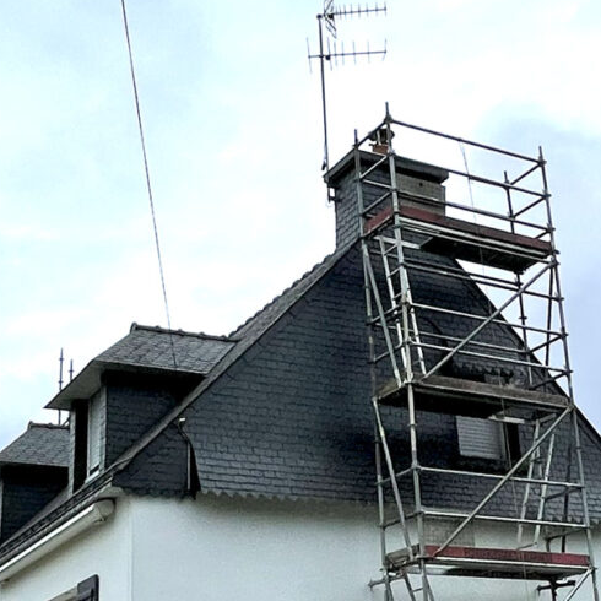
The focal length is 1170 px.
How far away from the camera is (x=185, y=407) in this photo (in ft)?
35.6

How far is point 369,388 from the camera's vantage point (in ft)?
39.4

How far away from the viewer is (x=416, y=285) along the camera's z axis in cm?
1290

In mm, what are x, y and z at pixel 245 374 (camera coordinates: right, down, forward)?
(-528, 718, 11316)

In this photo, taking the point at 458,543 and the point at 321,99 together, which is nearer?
the point at 458,543

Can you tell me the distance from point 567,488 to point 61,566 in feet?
17.0

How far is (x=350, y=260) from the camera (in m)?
12.7

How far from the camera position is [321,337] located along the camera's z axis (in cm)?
1200

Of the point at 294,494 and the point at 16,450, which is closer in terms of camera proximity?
the point at 294,494

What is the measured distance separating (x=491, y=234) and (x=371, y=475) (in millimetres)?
2925

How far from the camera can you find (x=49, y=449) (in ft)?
55.9

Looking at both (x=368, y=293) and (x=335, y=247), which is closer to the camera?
(x=368, y=293)

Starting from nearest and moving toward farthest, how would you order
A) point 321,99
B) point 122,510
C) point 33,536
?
1. point 122,510
2. point 33,536
3. point 321,99

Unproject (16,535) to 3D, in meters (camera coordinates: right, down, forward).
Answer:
(-3.64, 3.01, 14.99)

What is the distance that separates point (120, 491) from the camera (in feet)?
33.6

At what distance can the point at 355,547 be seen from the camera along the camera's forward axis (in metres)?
11.3

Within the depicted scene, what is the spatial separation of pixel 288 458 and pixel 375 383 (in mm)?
1416

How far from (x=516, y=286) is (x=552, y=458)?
1.89 metres

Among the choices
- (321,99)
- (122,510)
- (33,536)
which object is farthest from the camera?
(321,99)

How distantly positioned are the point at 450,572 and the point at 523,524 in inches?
51.8

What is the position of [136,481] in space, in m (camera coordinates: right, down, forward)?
(-1.44, 1.59, 10.28)

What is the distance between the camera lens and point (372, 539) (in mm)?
11420

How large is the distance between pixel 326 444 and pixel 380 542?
1.07m
